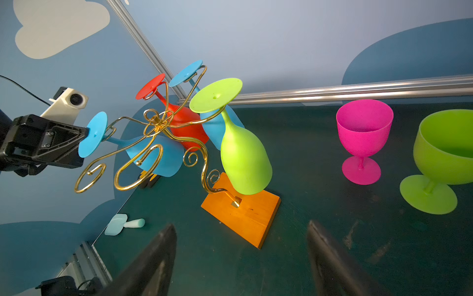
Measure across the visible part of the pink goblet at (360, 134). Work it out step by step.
True span ≈ 18.2 cm
Opposite edges: (350, 180), (368, 99)
Apparent span = √((368 − 350)² + (180 − 99)²) = 83 px
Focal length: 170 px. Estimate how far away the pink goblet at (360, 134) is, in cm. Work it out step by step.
Distance from the camera = focal length × true span ÷ apparent span = 170 × 18.2 ÷ 83 = 37.3 cm
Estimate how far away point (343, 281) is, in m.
0.065
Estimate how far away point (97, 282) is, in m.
0.504
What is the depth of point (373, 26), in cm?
38.5
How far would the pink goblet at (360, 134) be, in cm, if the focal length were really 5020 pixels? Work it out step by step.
Distance from the camera = focal length × true span ÷ apparent span = 5020 × 18.2 ÷ 83 = 1100.8 cm
